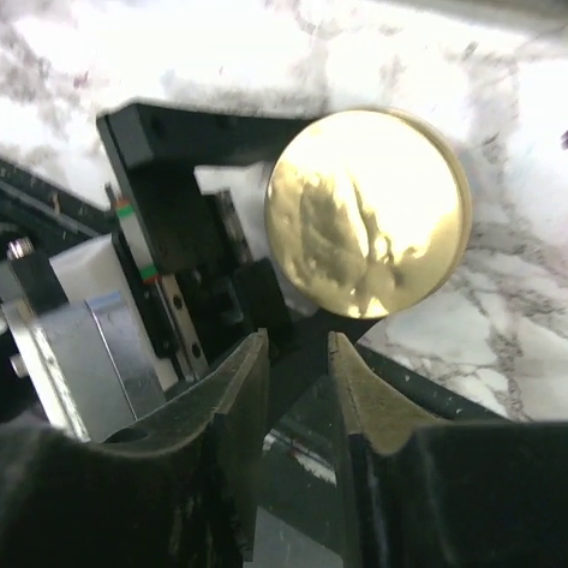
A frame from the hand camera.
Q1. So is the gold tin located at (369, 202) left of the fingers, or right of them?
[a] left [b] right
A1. b

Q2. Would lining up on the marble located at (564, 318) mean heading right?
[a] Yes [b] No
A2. a

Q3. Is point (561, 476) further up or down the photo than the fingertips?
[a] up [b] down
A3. b

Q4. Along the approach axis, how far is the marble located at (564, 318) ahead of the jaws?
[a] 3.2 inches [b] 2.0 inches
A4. b

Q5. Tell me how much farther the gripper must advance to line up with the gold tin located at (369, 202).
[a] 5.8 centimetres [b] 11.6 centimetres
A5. a

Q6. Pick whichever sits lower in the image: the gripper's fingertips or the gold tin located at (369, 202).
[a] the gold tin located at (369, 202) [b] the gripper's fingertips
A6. b

